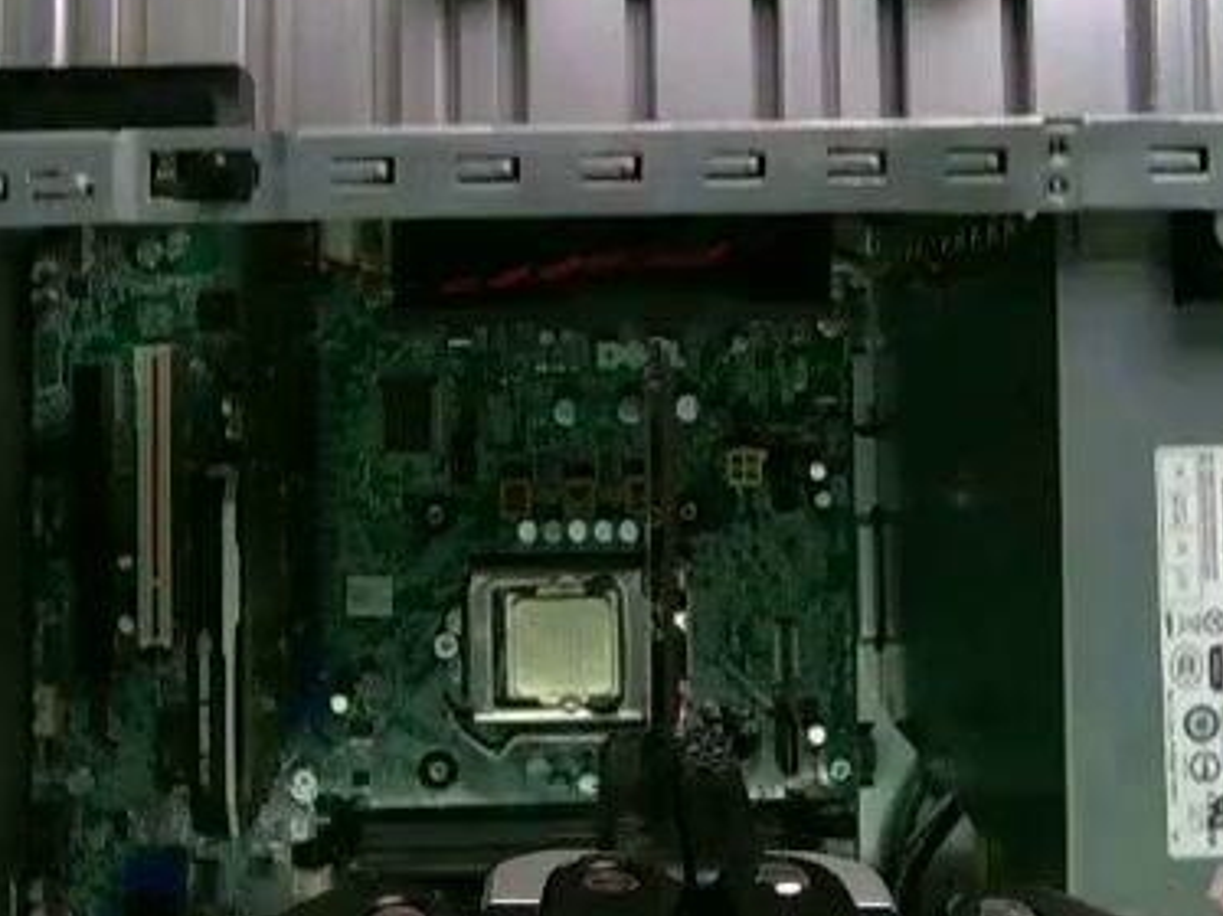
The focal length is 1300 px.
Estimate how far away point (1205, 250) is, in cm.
24.0
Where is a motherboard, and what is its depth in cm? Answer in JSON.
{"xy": [573, 538], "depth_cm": 37.9}
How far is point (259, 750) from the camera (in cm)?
32.2
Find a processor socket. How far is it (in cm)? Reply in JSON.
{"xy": [560, 636], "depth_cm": 38.0}
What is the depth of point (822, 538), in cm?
38.9
